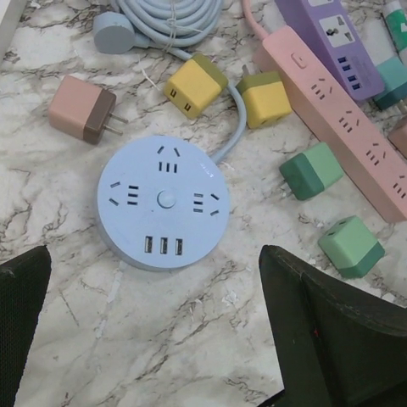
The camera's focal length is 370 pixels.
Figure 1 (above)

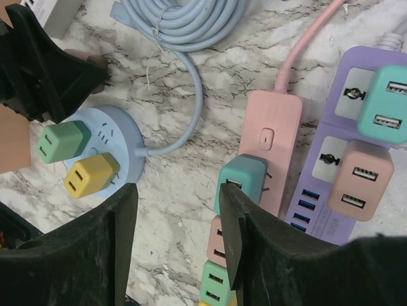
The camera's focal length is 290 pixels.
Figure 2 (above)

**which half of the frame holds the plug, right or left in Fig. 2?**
Right.

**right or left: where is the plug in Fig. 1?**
Left.

